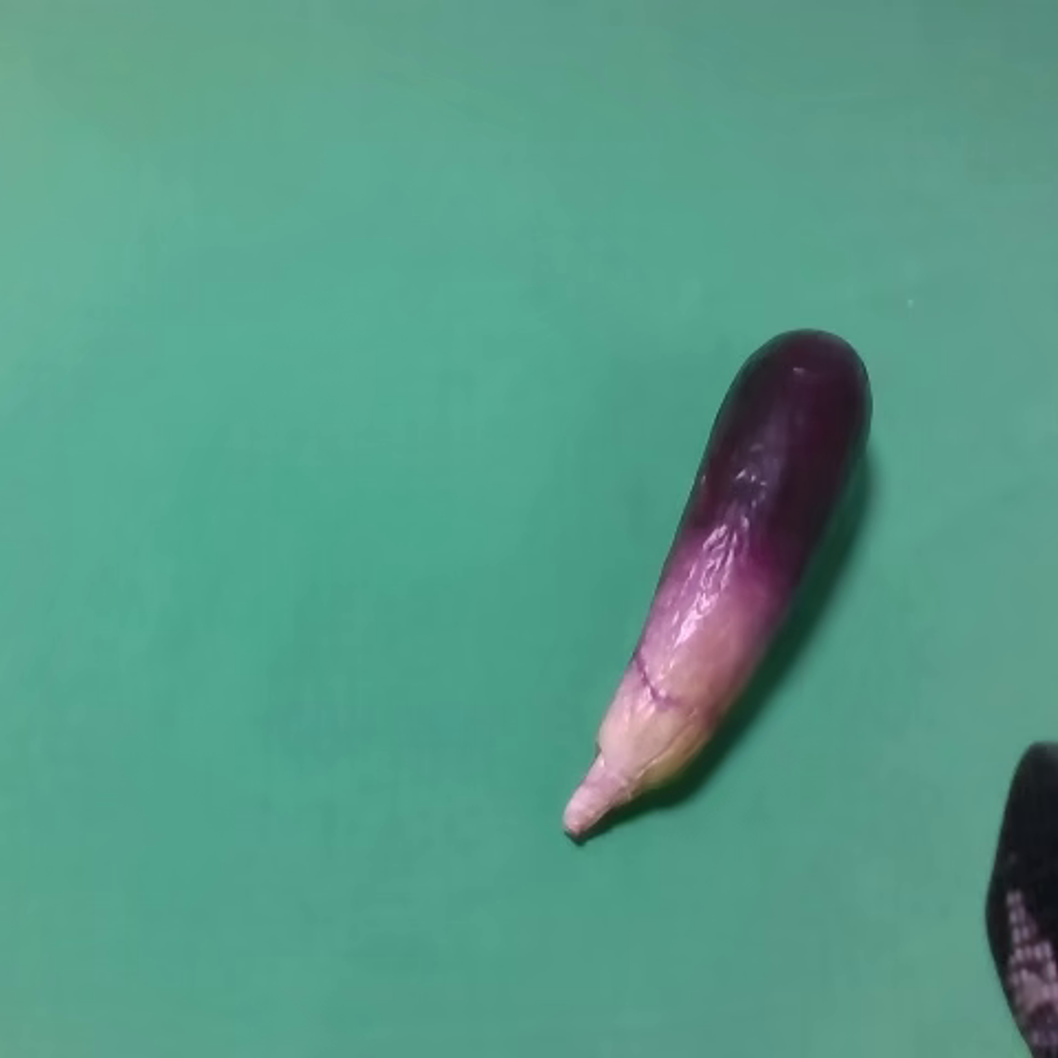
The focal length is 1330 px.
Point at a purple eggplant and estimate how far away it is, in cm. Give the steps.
Pixel: (735, 563)
Edges: (663, 570), (785, 620)
Apparent size = sqrt((785 - 663)**2 + (620 - 570)**2) = 132 px
True size ~ 3.4 cm
Distance = focal length * true size / apparent size = 1330 * 3.4 / 132 = 34.3 cm
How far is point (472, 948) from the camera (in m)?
0.335
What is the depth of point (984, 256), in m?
0.466
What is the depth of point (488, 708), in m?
0.368
